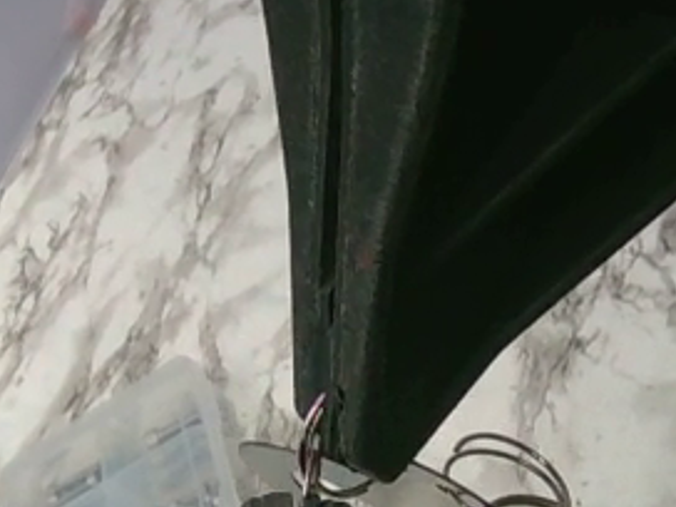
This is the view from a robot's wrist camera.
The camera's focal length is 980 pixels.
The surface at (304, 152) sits 13.9 centimeters from the camera.
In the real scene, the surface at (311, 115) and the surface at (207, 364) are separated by 44.8 centimeters, point to point.
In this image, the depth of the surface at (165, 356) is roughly 59.2 centimeters.
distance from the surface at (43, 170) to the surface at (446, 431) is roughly 45.1 centimeters
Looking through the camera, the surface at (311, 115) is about 13.5 centimeters away.
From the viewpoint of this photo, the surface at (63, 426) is 59.4 centimeters away.
